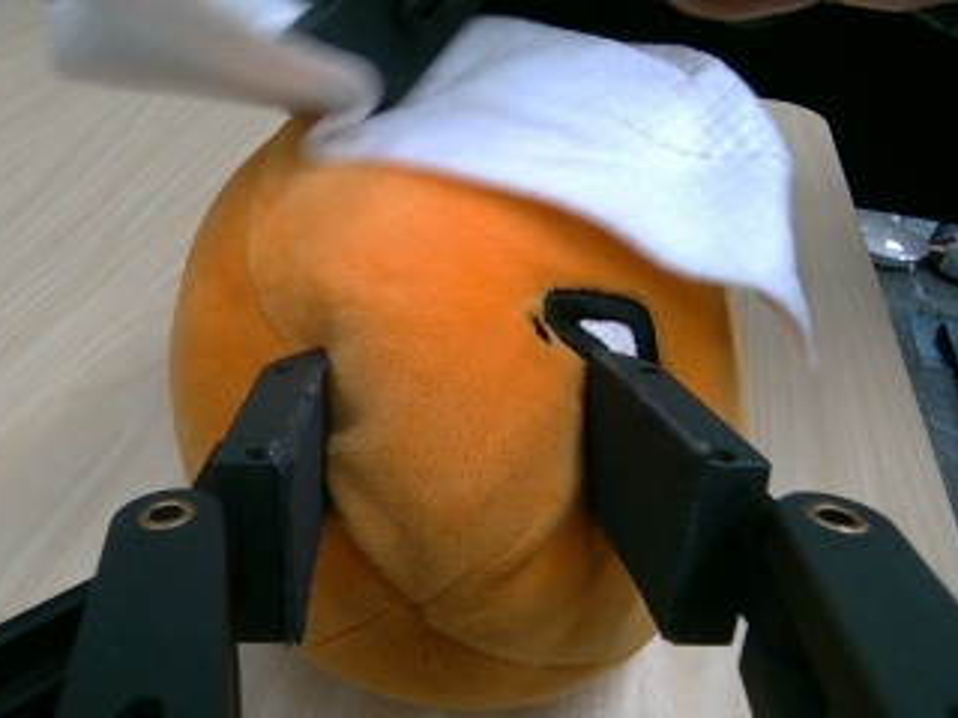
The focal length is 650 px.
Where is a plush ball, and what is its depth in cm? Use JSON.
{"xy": [399, 267], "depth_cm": 9.1}
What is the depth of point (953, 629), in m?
0.052
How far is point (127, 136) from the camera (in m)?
0.329
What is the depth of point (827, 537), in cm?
6.3
